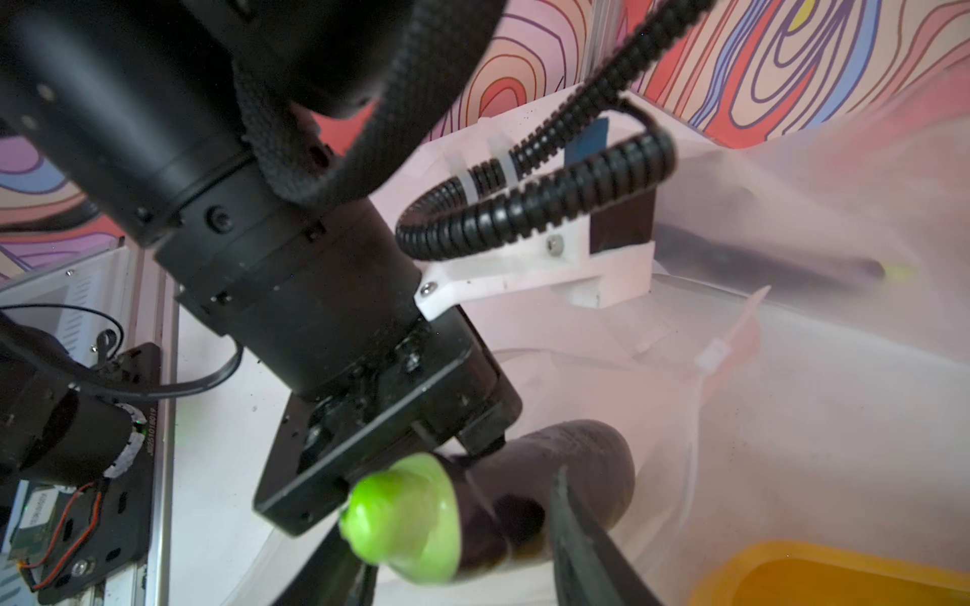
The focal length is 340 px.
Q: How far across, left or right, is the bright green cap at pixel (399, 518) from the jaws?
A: Left: 0.5 inches
